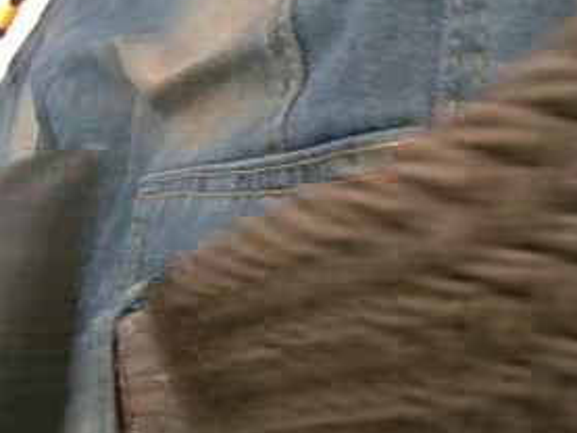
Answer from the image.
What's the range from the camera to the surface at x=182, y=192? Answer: 9.5 inches.
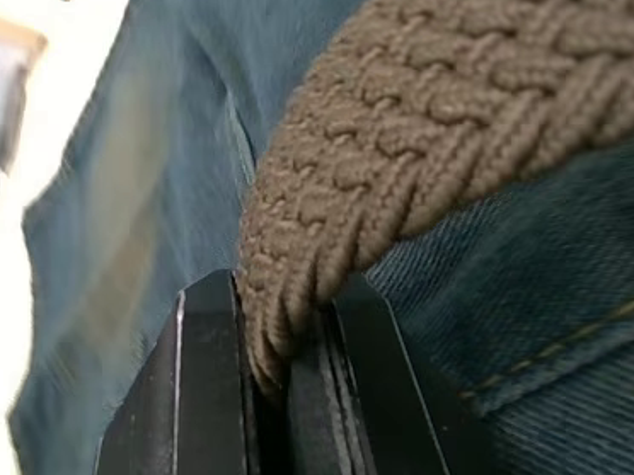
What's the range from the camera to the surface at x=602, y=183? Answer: 3.3 inches.
